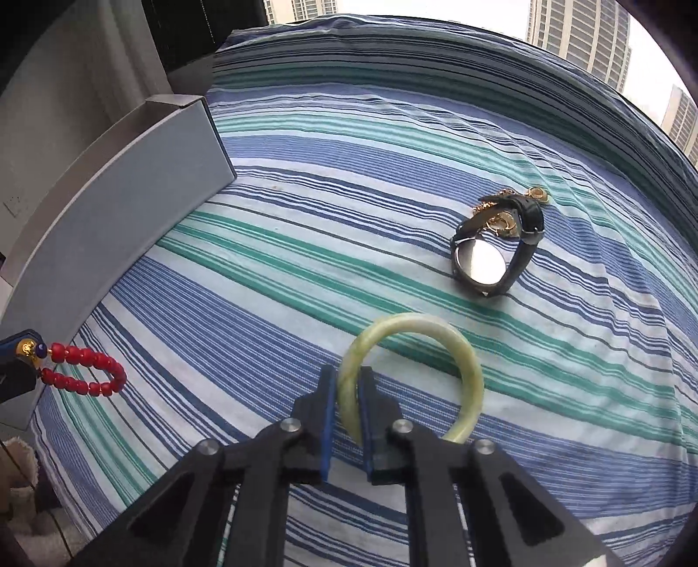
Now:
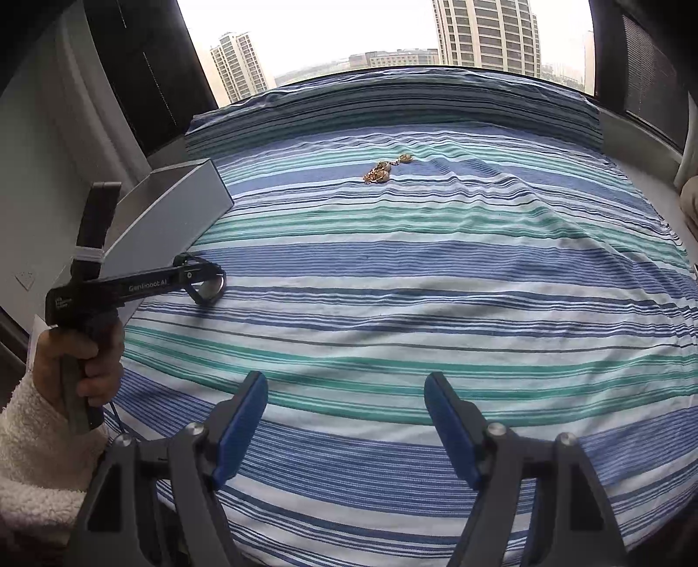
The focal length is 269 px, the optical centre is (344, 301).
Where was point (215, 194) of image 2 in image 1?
[206, 158]
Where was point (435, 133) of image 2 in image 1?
[568, 159]
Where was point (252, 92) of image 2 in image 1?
[317, 15]
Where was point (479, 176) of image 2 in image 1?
[626, 285]
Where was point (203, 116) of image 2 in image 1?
[245, 33]
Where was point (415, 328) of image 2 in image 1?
out of view
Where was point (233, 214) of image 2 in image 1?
[227, 202]
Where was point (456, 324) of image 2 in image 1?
out of view
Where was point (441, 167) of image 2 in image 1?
[587, 242]
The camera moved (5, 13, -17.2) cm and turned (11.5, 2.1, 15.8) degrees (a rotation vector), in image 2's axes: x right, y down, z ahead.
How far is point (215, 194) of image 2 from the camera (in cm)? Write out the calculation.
In image 1: (206, 158)
Lens distortion: too large to triangulate
Estimated depth: about 38.7 cm
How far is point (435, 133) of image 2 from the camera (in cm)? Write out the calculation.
In image 1: (568, 159)
Lens distortion: too large to triangulate
Estimated depth: about 45.4 cm
